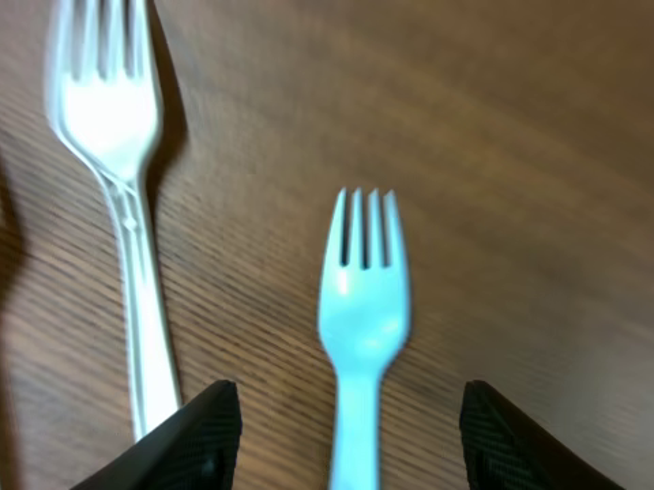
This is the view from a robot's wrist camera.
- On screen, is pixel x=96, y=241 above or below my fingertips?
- Above.
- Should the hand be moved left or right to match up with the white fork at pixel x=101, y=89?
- Left.
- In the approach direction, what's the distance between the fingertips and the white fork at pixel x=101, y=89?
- Approx. 57 millimeters.
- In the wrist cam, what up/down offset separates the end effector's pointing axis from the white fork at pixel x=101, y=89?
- Up by 58 millimeters.
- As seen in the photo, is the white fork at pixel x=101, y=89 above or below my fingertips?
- Above.
